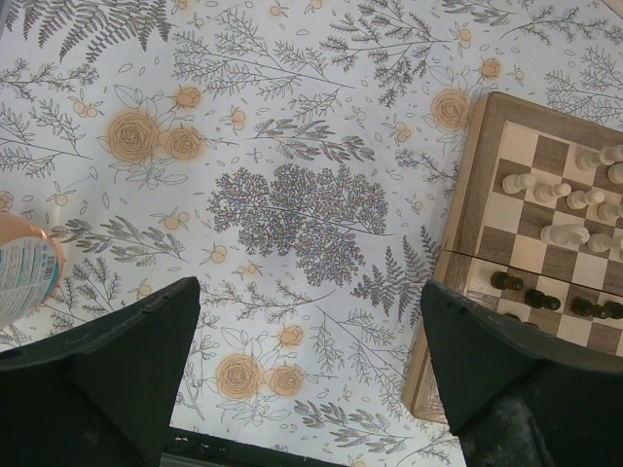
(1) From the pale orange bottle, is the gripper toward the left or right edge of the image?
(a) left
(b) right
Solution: (b) right
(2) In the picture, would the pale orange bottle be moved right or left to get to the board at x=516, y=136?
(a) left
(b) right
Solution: (b) right
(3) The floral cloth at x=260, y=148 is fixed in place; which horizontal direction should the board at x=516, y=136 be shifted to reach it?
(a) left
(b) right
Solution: (a) left
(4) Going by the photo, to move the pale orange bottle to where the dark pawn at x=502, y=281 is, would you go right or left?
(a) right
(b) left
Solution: (a) right
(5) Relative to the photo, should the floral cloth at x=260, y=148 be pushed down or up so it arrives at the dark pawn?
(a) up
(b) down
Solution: (b) down
